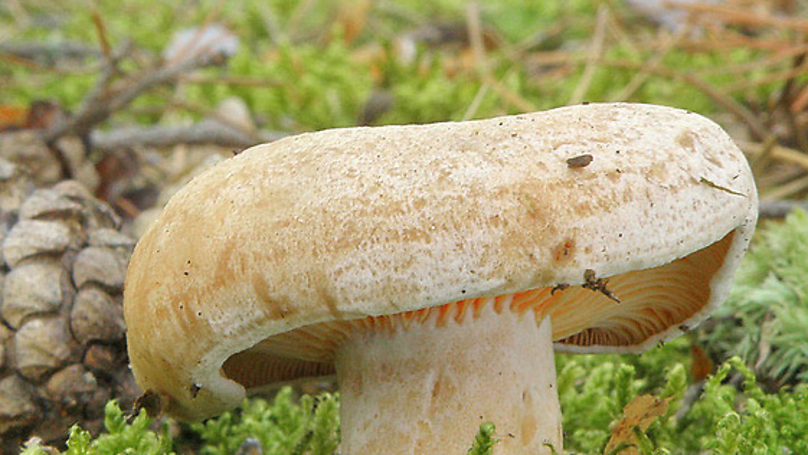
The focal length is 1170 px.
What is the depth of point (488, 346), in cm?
17.5
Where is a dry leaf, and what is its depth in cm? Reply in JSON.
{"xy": [628, 437], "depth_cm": 18.8}
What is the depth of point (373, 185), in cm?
15.0
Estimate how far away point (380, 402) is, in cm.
17.8
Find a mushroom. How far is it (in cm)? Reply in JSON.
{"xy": [435, 285], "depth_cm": 14.7}
